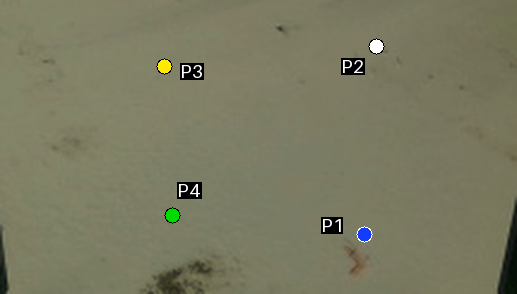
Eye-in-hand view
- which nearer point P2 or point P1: point P1
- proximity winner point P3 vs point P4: point P4
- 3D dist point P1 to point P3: 11.4 cm
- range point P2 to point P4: 14.8 cm
